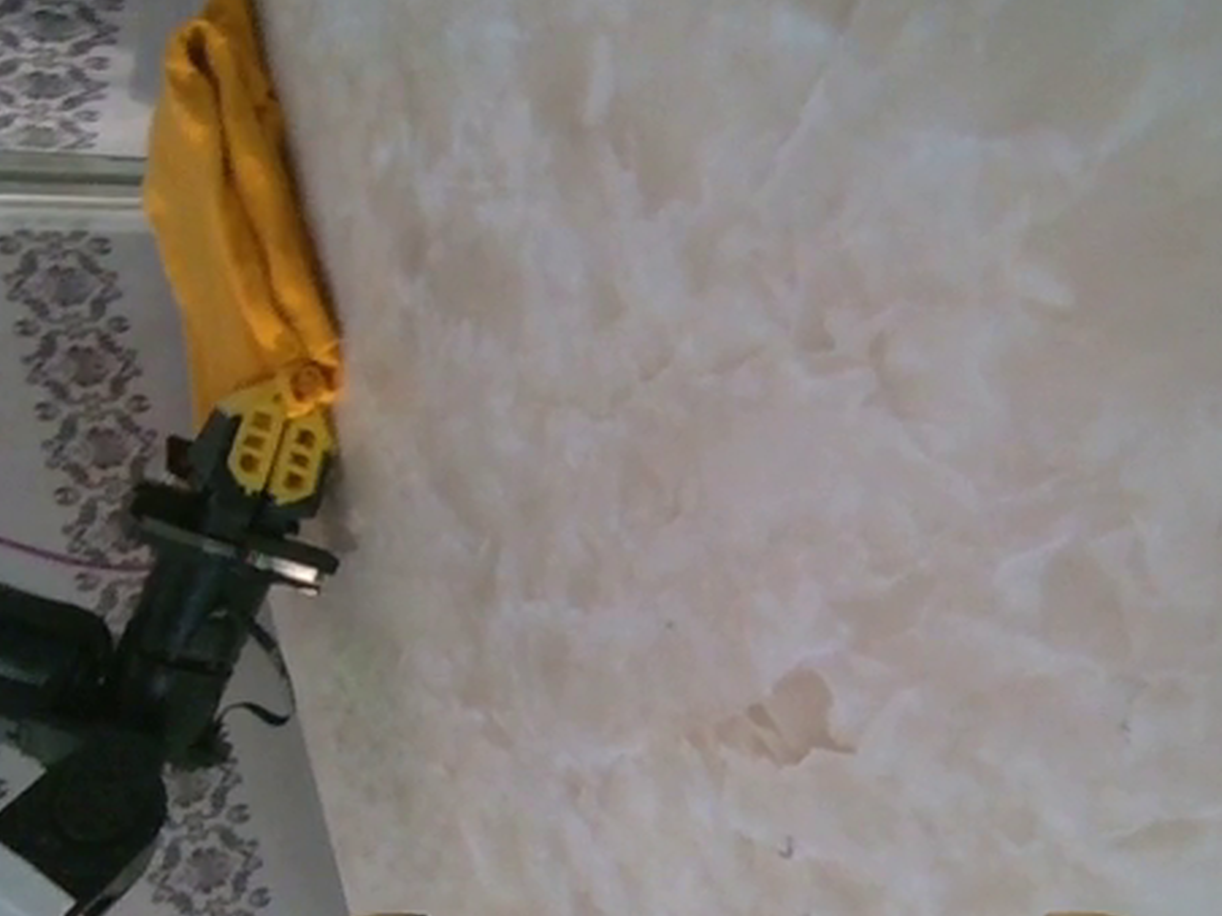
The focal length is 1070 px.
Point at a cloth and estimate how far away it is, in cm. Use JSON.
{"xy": [220, 188], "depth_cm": 52.1}
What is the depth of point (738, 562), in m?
0.320
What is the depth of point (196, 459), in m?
0.533
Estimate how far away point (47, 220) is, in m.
0.733
